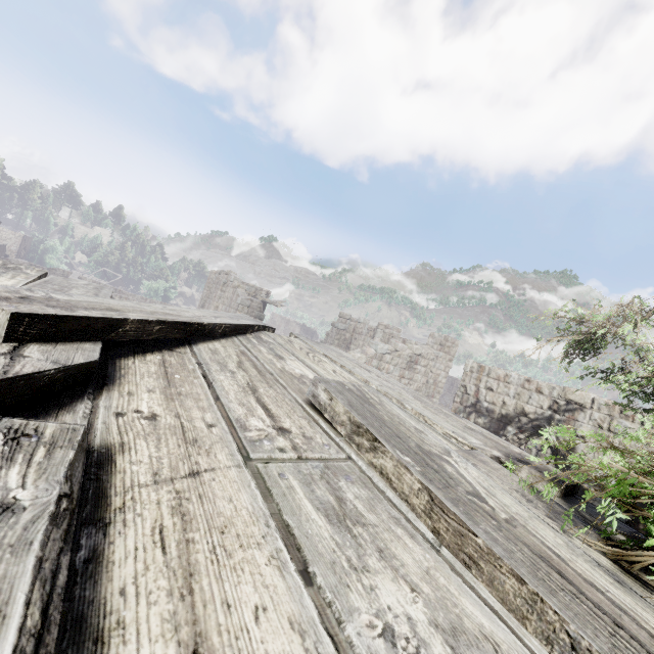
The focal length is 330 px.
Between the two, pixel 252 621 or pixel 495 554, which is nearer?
pixel 252 621

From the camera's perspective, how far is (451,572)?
1156mm

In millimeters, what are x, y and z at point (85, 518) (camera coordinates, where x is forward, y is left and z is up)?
(894, 661, -524)

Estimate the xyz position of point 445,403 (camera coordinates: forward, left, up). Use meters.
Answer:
(56.38, -20.35, -13.12)

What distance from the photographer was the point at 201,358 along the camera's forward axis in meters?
2.54

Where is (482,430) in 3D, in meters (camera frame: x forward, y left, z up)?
(2.91, -1.39, -0.92)

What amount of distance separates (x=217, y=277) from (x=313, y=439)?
29.7 metres

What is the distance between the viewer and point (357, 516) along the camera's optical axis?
1.29 meters

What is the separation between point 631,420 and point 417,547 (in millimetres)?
10135

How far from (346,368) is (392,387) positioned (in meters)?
0.60

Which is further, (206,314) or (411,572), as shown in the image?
(206,314)

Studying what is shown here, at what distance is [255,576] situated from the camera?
0.89 metres

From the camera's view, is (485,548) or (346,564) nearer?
(346,564)

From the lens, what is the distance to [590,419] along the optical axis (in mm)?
8789

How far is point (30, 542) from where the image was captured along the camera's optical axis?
0.61 metres

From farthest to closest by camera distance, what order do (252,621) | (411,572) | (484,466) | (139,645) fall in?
1. (484,466)
2. (411,572)
3. (252,621)
4. (139,645)

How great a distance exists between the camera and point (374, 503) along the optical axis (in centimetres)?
141

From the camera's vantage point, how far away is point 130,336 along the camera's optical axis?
2057 millimetres

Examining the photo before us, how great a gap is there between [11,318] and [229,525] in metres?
1.23

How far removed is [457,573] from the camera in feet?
3.81

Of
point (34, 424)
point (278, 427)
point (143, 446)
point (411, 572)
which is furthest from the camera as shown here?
point (278, 427)

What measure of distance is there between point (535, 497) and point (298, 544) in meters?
1.55

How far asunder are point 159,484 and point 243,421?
2.15 feet
